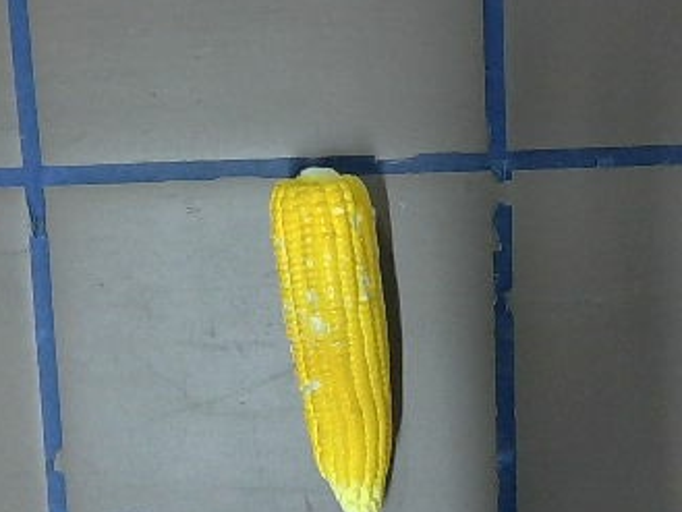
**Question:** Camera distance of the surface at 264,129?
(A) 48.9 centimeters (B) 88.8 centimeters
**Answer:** A

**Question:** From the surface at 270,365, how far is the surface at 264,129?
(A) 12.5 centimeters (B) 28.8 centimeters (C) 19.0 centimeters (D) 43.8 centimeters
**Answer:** A

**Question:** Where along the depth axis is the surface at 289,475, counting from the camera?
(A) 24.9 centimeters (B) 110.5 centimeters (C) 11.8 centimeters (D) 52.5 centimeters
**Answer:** D

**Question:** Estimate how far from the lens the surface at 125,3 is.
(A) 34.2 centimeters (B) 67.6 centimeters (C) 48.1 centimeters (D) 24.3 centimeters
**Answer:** C

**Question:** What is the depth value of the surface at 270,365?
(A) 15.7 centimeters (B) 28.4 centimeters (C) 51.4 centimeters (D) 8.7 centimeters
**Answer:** C

